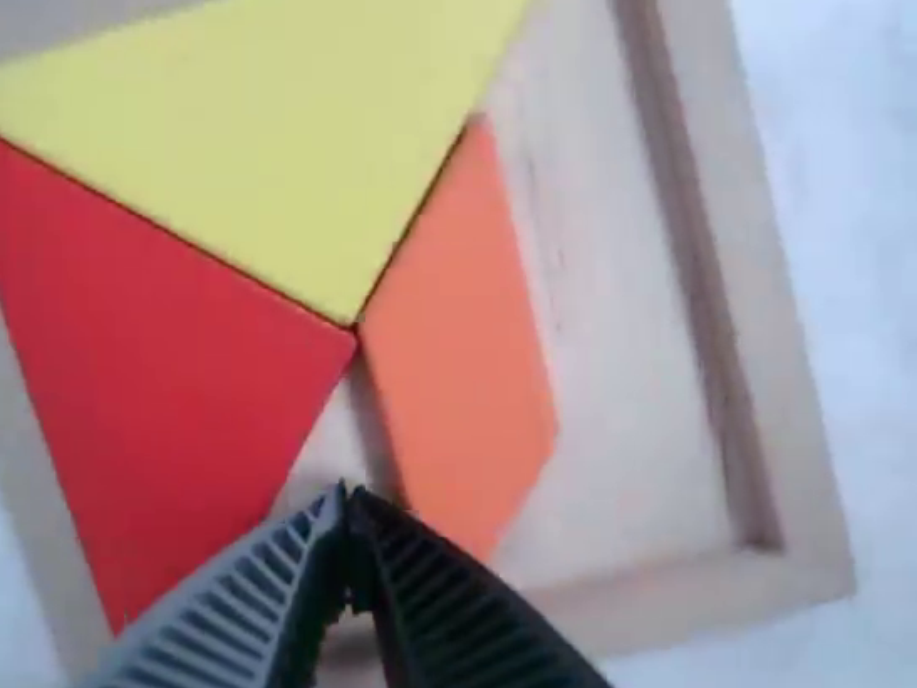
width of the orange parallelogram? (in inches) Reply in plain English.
A gripper closing on the orange parallelogram needs an opening of about 1.0 inches.
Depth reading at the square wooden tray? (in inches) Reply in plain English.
The square wooden tray is at a depth of 4.6 inches.
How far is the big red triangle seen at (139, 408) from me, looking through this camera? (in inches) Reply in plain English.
The estimated depth of the big red triangle seen at (139, 408) from the camera is 4.5 inches.
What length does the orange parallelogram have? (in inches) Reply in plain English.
The true length of the orange parallelogram, not its pixel size, is 2.1 inches.
